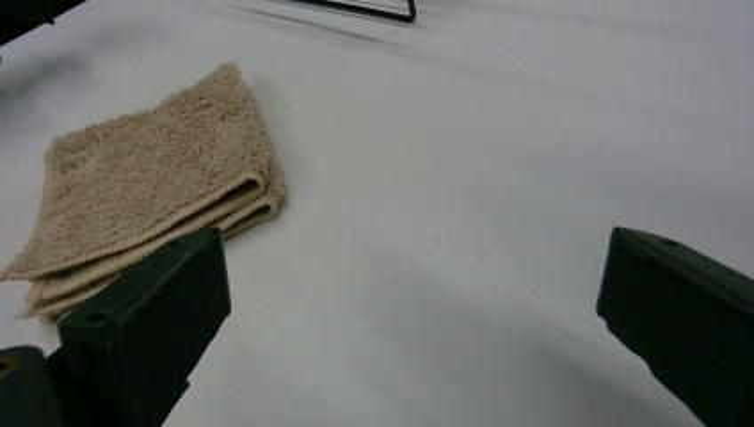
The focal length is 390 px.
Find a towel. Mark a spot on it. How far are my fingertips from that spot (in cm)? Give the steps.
Where the fingertips would meet: pixel (406, 242), depth ≈ 11.2 cm
Towel: pixel (164, 173), depth ≈ 20.3 cm
Ahead = object depth - fingertip depth = 20.3 - 11.2 = 9.1 cm
Right of the fingertips ≈ -12.1 cm
Down from the fingertips ≈ -3.0 cm
Straight-line distance = sqrt(ahead^2 + right^2 + down^2) = sqrt(9.1^2 + (-12.1)^2 + (-3.0)^2) = 15.4 cm
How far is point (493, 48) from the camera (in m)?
0.223
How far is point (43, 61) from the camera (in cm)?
40.3
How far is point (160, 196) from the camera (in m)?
0.191
